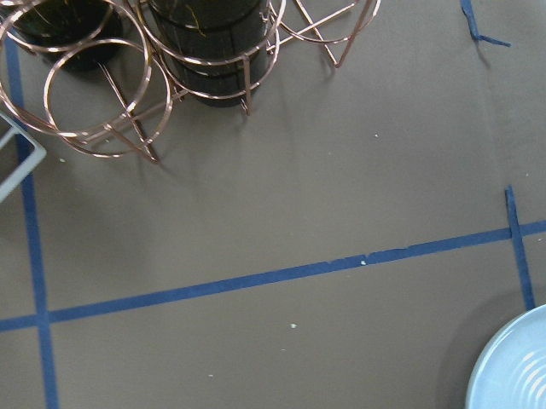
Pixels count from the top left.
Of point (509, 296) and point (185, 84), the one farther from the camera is point (509, 296).
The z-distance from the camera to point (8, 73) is 13 inches.
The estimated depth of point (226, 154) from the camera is 13 inches.
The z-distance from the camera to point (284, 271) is 13 inches.
